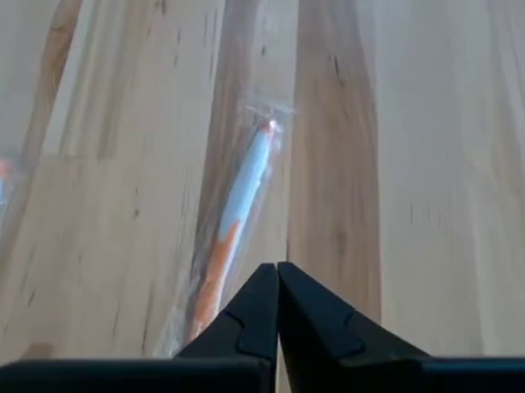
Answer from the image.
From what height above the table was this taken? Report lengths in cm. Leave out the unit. 17.6
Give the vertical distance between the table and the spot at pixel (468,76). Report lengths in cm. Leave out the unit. 0.0
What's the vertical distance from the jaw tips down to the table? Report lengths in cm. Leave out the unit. 6.6
